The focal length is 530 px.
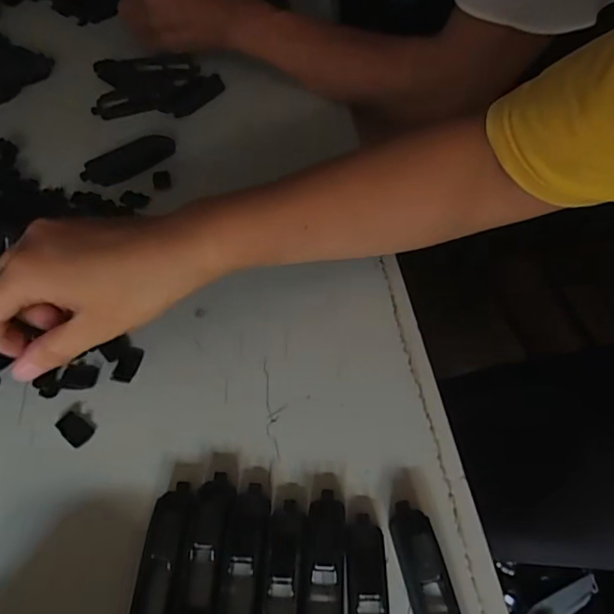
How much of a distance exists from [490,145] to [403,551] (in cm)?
21.7

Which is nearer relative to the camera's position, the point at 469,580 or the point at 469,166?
the point at 469,580

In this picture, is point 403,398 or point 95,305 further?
point 403,398

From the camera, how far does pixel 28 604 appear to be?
244 millimetres

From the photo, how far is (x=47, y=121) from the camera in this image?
46.0 centimetres

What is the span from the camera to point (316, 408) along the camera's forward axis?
0.299 m

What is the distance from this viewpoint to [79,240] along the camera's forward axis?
0.265 metres

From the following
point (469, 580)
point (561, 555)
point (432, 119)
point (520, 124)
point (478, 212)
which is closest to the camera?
point (469, 580)

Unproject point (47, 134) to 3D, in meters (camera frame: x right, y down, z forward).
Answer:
(-0.223, -0.149, 0.450)

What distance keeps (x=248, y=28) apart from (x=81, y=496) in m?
0.401

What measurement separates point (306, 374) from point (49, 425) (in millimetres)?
144

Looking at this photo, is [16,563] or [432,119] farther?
[432,119]

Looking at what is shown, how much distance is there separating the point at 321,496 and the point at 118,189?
28.0 centimetres

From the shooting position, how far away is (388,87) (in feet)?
1.477

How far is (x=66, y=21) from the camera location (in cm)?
58.0

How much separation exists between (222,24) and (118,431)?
0.377 m

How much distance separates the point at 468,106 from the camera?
45.5 centimetres

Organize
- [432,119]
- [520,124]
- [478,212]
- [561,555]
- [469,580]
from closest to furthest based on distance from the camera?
[469,580] → [520,124] → [478,212] → [561,555] → [432,119]

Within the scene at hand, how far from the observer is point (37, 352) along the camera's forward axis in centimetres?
28.0

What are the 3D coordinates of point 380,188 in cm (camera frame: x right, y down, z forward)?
(4.0, -6.5, 28.5)

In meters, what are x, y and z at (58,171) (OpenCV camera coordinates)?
(-0.199, -0.109, 0.421)

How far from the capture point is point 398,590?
24.4cm

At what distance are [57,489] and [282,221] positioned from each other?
0.592 ft
